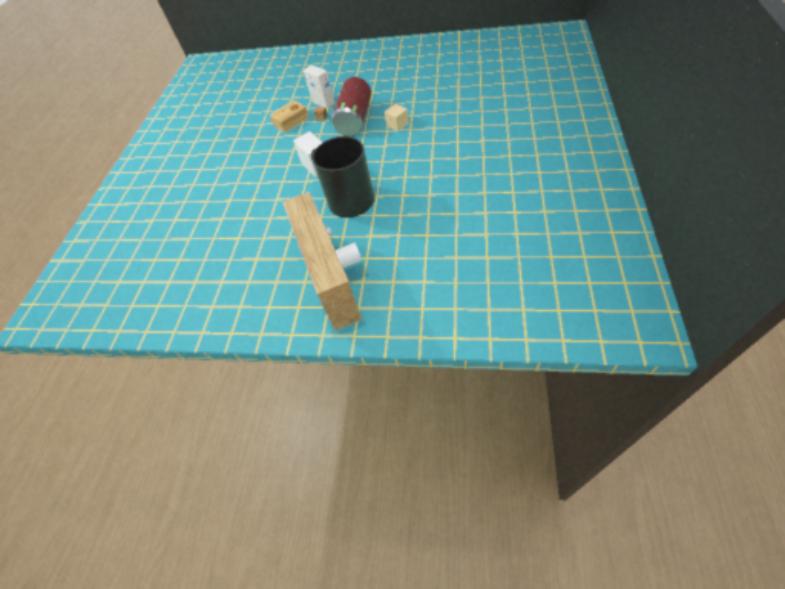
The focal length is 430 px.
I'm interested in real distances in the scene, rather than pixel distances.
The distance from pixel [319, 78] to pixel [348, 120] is 13.8 centimetres.
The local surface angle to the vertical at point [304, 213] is 90°.
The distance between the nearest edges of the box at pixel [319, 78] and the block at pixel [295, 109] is 4.2 centimetres.
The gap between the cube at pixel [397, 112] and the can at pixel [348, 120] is 4.2 centimetres.
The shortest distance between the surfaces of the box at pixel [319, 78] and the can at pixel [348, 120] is 3.0 centimetres.
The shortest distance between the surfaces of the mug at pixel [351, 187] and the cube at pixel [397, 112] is 17.0 centimetres.
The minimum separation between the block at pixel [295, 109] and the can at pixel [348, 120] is 7.8 centimetres.
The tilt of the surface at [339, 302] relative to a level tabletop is 90°.
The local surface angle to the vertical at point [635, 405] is 0°.
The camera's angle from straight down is 35°.
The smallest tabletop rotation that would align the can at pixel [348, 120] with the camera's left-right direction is 82°.
